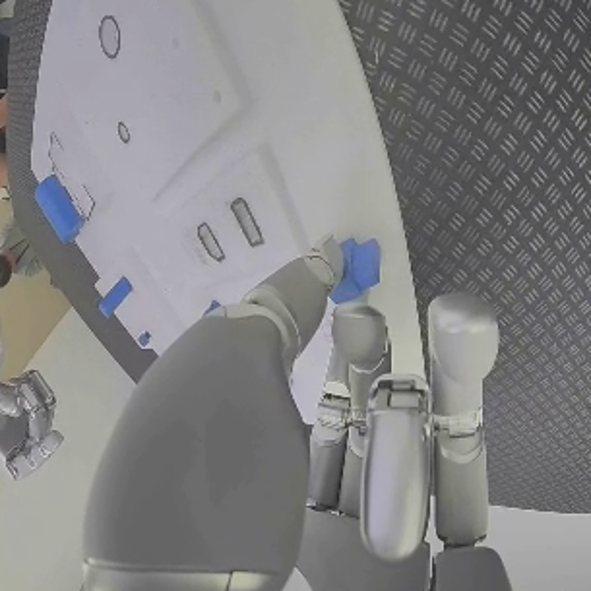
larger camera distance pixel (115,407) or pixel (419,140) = pixel (115,407)
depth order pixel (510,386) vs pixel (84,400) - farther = pixel (84,400)
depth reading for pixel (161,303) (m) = 0.25
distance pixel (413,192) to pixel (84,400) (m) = 1.48
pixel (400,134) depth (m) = 0.10
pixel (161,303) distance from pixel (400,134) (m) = 0.24
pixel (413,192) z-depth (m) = 0.11
